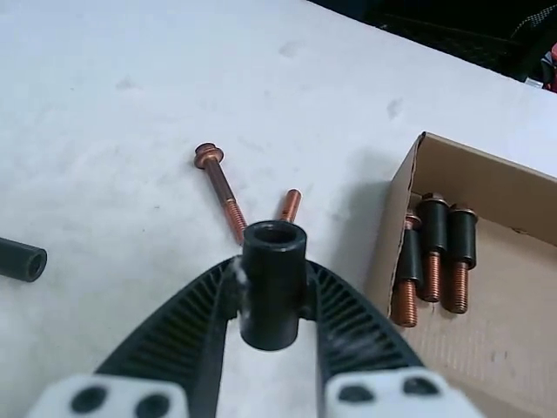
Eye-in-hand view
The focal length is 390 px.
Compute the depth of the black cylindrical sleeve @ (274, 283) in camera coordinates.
Somewhere near 0.114 meters.
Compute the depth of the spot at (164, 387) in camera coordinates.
Somewhere near 0.074 meters.
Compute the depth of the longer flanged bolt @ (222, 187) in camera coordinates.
Somewhere near 0.247 meters.
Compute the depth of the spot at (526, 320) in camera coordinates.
Somewhere near 0.238 meters.
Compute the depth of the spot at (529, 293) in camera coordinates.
Somewhere near 0.249 meters.
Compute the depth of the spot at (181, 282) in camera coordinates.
Somewhere near 0.216 meters.
